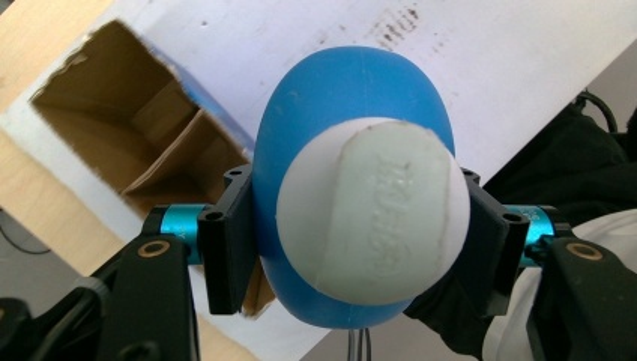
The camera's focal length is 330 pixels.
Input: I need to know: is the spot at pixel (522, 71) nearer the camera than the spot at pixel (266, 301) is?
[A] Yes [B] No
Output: [B]
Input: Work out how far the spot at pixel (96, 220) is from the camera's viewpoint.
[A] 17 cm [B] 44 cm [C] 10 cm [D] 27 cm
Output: [B]
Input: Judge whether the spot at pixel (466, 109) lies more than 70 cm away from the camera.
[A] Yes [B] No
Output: [B]
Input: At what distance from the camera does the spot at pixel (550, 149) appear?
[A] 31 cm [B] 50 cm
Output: [B]
